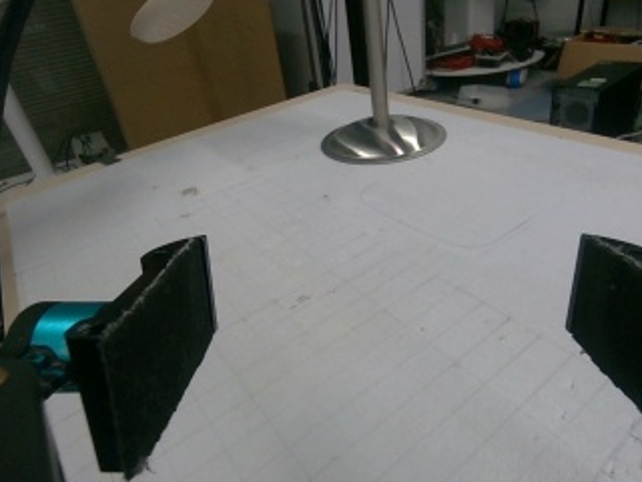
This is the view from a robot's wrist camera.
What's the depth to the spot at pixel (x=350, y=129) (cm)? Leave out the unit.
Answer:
53.6
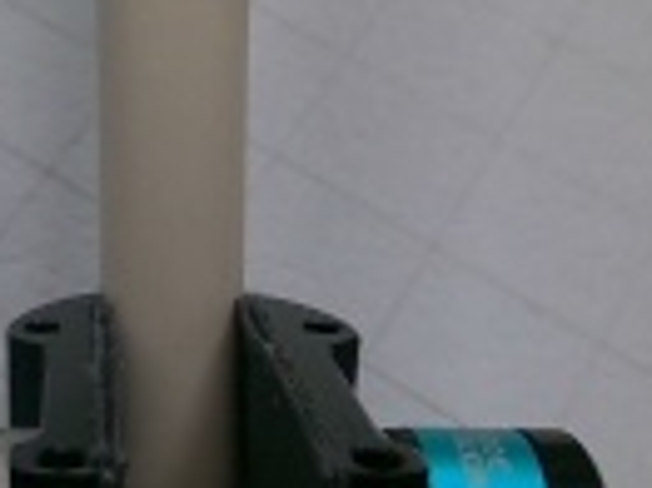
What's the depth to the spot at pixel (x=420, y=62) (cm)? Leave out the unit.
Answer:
16.2
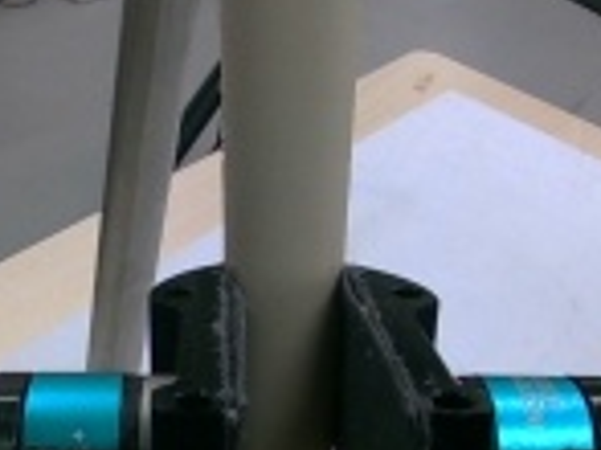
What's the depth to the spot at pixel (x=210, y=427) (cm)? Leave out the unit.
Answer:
7.4
